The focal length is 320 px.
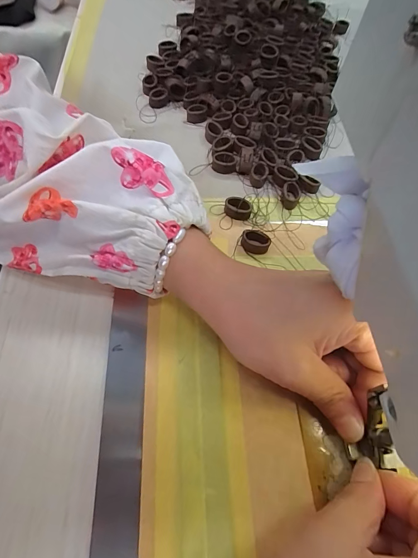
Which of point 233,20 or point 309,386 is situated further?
point 233,20

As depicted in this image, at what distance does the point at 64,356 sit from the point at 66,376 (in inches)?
0.46

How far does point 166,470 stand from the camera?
15.9 cm

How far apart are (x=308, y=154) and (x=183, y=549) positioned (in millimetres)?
284

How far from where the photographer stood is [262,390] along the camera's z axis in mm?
183

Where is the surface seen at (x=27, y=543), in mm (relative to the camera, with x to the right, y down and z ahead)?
(-85, 123, 147)

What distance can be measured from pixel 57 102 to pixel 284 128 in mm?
188

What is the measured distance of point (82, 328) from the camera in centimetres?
19.5

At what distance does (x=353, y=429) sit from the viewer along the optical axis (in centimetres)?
16.2

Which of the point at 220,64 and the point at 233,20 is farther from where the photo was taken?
the point at 233,20

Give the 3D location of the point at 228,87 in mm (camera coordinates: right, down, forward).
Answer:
(19, -184, 305)

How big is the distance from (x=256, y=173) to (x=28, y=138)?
16.3cm

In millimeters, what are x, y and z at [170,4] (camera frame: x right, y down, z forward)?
(-50, -356, 410)

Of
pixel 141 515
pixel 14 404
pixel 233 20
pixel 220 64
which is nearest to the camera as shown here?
pixel 141 515

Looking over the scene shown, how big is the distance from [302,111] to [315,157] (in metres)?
0.05

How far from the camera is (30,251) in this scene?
194 millimetres

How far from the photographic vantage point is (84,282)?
0.21m

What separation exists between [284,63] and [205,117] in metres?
0.12

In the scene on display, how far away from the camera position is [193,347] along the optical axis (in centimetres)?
18.9

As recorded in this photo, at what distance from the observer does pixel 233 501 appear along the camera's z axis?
154 millimetres

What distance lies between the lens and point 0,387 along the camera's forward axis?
0.18m

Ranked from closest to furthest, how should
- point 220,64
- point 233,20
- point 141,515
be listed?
point 141,515 → point 220,64 → point 233,20
